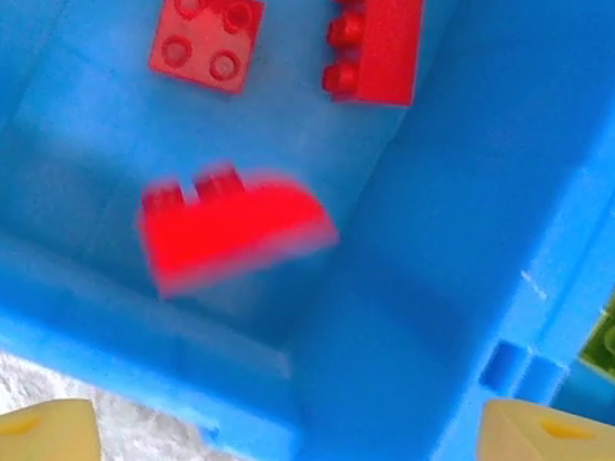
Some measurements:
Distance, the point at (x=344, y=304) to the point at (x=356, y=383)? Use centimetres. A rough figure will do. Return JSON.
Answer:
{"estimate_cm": 4}
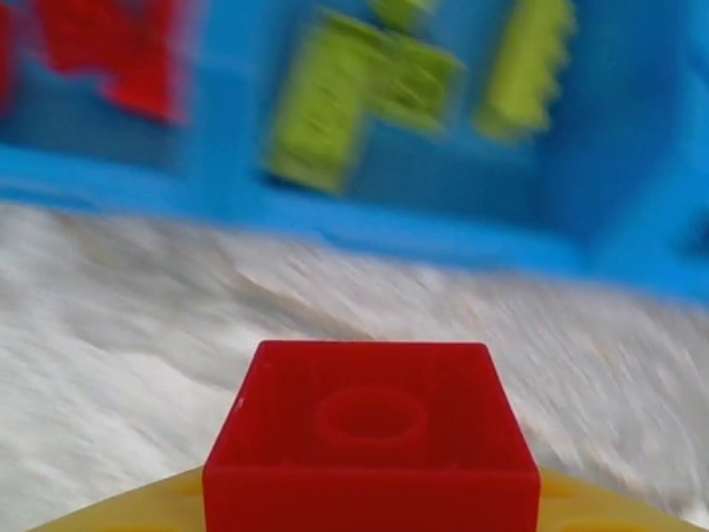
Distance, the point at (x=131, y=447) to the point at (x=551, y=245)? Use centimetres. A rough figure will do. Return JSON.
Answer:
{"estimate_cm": 19}
